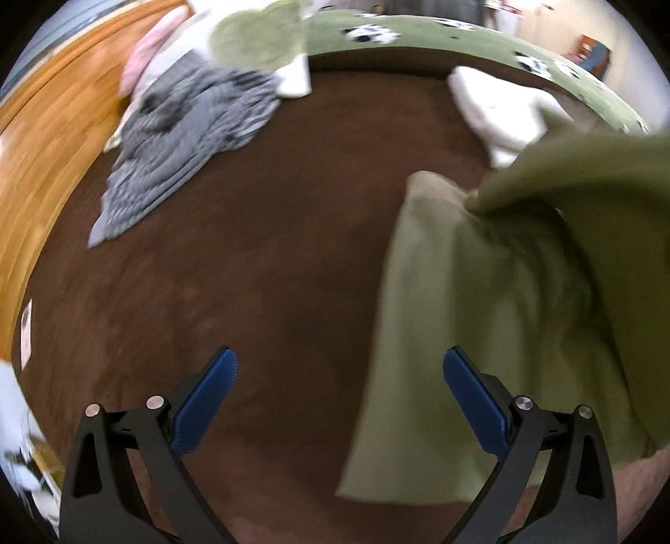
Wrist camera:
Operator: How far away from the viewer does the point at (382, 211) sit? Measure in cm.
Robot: 29.7 cm.
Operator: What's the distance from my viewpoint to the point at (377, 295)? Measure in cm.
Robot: 25.3 cm.
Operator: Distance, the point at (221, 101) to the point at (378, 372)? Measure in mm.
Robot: 471 mm.
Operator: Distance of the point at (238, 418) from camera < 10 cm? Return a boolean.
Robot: False
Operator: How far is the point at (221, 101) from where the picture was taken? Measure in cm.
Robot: 34.1 cm.
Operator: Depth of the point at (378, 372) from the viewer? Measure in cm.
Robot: 19.3 cm.
